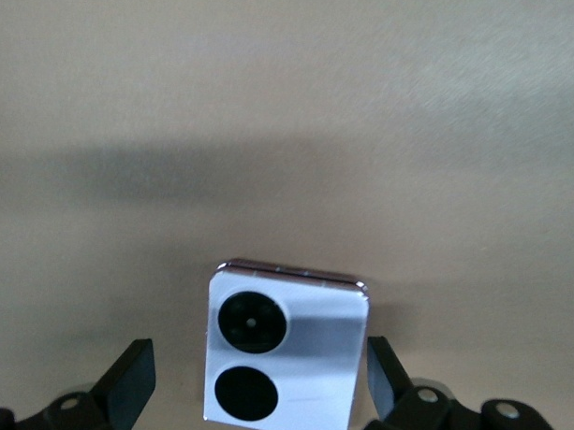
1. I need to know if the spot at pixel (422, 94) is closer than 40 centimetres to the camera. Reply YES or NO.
YES
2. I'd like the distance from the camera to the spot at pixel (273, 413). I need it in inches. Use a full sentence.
The distance from the camera to the spot at pixel (273, 413) is 7.0 inches.
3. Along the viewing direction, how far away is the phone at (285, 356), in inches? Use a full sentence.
The estimated depth of the phone at (285, 356) from the camera is 6.7 inches.
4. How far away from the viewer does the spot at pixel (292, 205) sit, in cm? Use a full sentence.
The range from the camera to the spot at pixel (292, 205) is 17.0 centimetres.
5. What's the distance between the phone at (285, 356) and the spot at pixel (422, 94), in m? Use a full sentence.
A string stretched from the phone at (285, 356) to the spot at pixel (422, 94) would measure 0.132 metres.
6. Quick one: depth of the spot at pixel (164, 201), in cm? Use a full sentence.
The depth of the spot at pixel (164, 201) is 17.7 centimetres.
